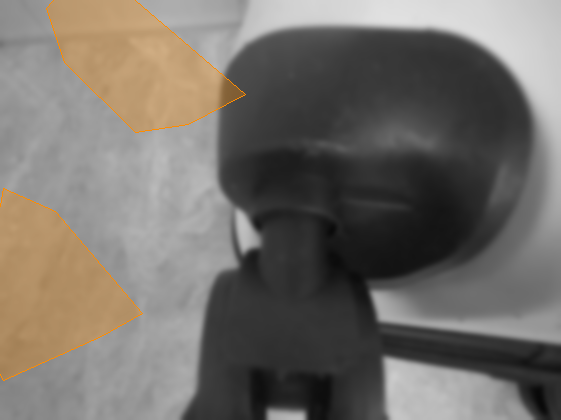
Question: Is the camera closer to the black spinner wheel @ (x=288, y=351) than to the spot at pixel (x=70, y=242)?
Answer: Yes.

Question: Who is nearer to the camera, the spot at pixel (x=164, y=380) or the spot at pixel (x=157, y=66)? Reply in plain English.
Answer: The nearer one is the spot at pixel (x=164, y=380).

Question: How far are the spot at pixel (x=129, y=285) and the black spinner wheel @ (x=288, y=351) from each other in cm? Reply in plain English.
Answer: Best guess: 24.5 cm.

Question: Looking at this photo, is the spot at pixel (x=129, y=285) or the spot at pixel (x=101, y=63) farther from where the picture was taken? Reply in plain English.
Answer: My answer is the spot at pixel (x=101, y=63).

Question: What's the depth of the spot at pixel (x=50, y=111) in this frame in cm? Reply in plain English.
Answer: 31.9 cm or so.

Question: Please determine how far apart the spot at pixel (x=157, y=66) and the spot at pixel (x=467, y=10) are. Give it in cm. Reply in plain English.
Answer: roughly 38.6 cm

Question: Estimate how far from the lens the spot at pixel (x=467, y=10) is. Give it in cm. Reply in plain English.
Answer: Approximately 5.3 cm.

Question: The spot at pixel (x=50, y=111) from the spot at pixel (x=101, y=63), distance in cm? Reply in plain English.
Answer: Estimated: 8.8 cm.

